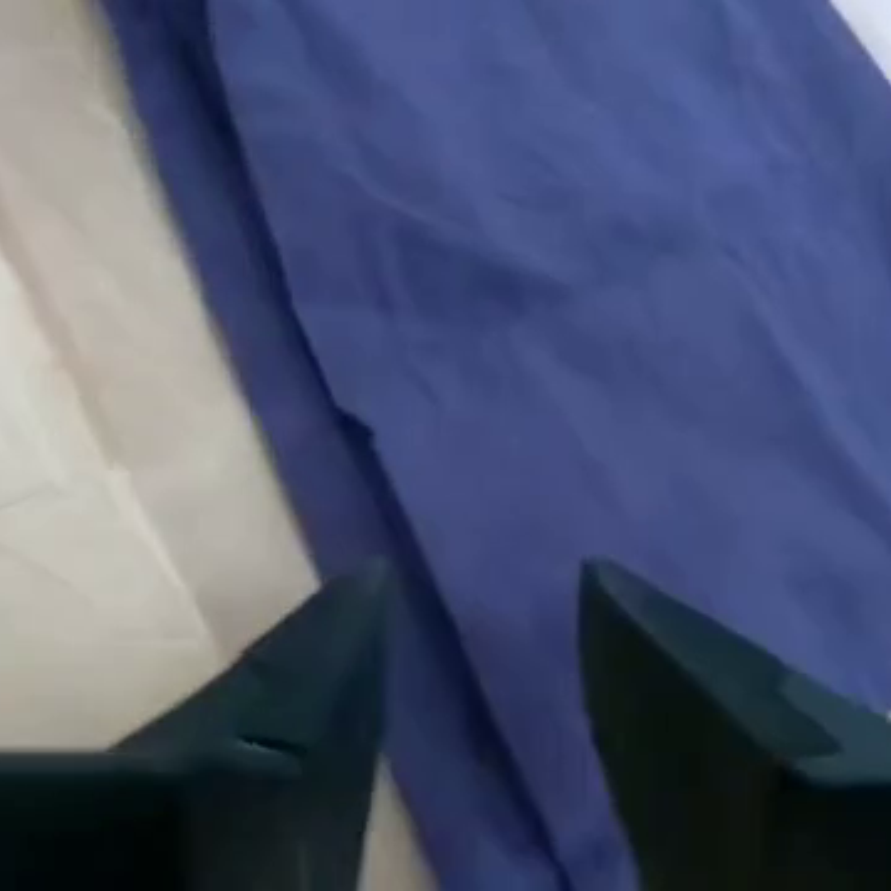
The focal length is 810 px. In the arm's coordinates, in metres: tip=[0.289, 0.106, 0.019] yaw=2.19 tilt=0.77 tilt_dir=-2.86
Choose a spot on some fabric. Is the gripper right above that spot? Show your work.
Fabric: pixel (634, 322)
Where the gripper would land: (410, 623)
Offset right in the image ≈ 0.053 m
Offset up in the image ≈ 0.069 m
Image right, in the arm's axes = (cos(yaw), sin(yaw)) = (cos(2.19), sin(2.19)) = (-0.580, 0.814)
Image up, in the arm's axes = (-sin(yaw), cos(yaw)) = (-0.814, -0.580)
Move = offset right × image right + offset up × image up = 0.053 × (-0.580, 0.814) + 0.069 × (-0.814, -0.580) = (-0.087, 0.003) m
New position = tip + move = (0.289, 0.106) + (-0.087, 0.003) = (0.202, 0.109) m
Distance to move = √((-0.087)² + 0.003²) = 0.087 m
Lined up (within 0.02 m)? 0.087 ≥ 0.02, so no
